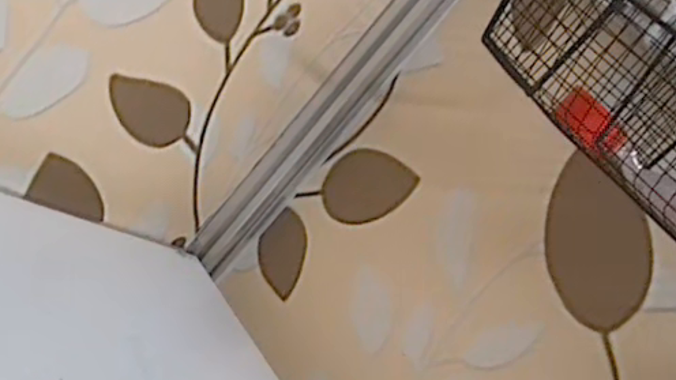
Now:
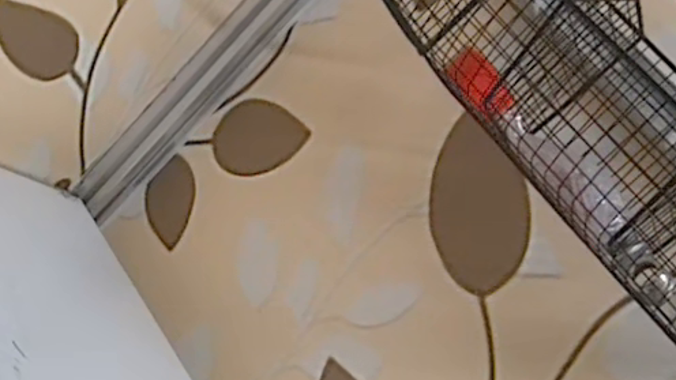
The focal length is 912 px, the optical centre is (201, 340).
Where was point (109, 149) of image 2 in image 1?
[222, 206]
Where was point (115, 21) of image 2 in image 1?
[223, 86]
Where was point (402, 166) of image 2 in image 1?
[515, 206]
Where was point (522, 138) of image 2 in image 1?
[638, 173]
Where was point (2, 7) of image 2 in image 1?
[118, 83]
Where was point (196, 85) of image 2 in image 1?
[304, 139]
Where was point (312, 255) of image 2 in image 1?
[427, 299]
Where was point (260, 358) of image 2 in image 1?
out of view
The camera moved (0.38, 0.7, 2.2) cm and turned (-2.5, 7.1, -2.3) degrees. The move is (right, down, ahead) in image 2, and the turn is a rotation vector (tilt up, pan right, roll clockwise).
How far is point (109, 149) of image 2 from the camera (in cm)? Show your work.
Match in image 1: (222, 206)
Lens distortion: small, but non-square pixels can throw off triangulation
Estimated depth: about 87.6 cm
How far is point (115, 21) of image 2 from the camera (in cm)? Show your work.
Match in image 1: (223, 86)
Lens distortion: small, but non-square pixels can throw off triangulation
Estimated depth: about 75.7 cm
